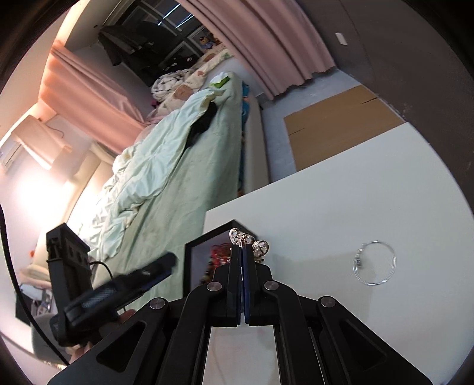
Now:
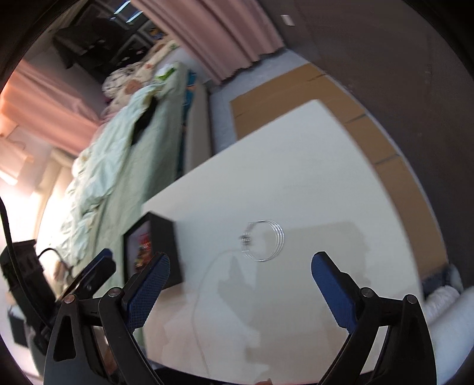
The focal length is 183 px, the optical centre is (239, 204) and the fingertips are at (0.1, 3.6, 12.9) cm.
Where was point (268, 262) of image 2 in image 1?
[381, 287]
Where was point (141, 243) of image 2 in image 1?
[211, 256]
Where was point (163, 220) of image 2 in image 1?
[247, 231]
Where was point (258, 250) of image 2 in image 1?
[369, 273]
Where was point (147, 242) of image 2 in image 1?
[224, 256]
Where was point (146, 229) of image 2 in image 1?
[223, 240]
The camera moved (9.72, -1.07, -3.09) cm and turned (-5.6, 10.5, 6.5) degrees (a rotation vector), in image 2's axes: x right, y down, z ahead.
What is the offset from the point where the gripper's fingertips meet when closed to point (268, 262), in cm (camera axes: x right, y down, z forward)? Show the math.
Match in image 1: (381, 287)
Lens distortion: too large to triangulate
Estimated depth: about 20.1 cm
Right of the camera: about 3.4 cm
Down from the camera: about 6.7 cm
Offset = (right, down, depth) - fingertips = (3.4, 6.7, 20.1) - (0.1, 3.6, 12.9) = (3.3, 3.1, 7.2) cm
Between the fingers? no
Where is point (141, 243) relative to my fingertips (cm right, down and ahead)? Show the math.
Match in image 1: (211, 256)
Lens distortion: too large to triangulate
Estimated depth: about 30.1 cm
Right of the camera: about -18.4 cm
Down from the camera: about 7.3 cm
Offset = (right, down, depth) - fingertips = (-18.4, 7.3, 30.1) - (0.1, 3.6, 12.9) = (-18.5, 3.7, 17.2) cm
Between the fingers? no
